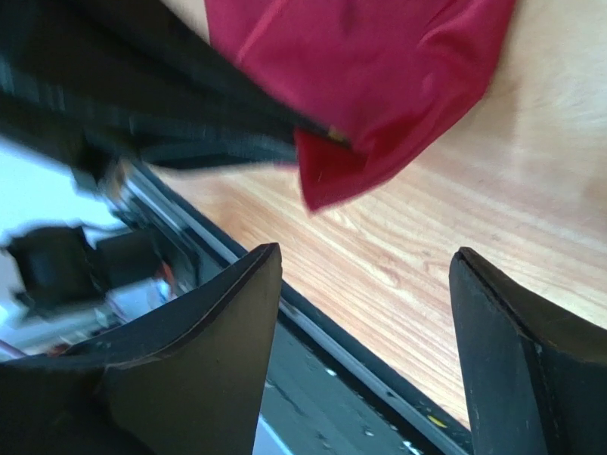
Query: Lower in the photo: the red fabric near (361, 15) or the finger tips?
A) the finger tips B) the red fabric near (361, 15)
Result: A) the finger tips
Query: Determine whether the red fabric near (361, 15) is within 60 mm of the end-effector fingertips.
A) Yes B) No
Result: B) No
